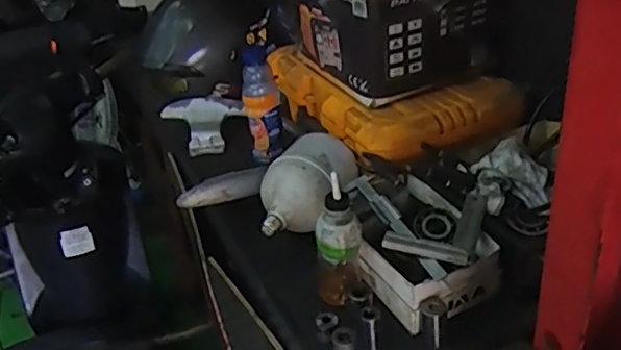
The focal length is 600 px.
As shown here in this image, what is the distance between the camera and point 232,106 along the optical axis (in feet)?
4.073

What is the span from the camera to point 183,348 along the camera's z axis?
1.698 meters

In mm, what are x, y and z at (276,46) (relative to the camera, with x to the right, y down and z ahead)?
(-74, -281, 1307)

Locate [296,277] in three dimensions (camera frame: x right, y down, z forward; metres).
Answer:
(-0.020, 0.145, 0.847)

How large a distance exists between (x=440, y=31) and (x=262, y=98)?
0.322 meters

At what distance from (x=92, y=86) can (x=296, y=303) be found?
934 millimetres

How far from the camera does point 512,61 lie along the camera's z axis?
3.482 feet

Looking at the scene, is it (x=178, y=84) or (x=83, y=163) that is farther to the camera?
(x=83, y=163)

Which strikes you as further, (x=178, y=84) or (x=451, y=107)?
(x=178, y=84)

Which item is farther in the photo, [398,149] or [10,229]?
[10,229]

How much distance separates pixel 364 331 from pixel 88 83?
1.098 metres

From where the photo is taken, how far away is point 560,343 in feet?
1.622

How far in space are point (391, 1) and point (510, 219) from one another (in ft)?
1.196

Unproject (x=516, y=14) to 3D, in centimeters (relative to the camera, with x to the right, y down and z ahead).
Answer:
(34.8, -27.2, 101.4)

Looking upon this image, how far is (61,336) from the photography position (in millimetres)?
1609

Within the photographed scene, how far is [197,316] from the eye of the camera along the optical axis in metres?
1.761

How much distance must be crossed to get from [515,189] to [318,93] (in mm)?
437

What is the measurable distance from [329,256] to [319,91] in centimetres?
46.3

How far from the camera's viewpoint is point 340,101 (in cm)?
102.0

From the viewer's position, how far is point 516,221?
2.759ft

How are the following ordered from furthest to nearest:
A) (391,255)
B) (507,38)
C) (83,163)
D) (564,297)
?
(83,163)
(507,38)
(391,255)
(564,297)

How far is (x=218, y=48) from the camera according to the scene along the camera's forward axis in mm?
1235

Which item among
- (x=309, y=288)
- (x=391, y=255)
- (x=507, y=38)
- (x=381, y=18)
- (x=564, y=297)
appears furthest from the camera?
(x=507, y=38)
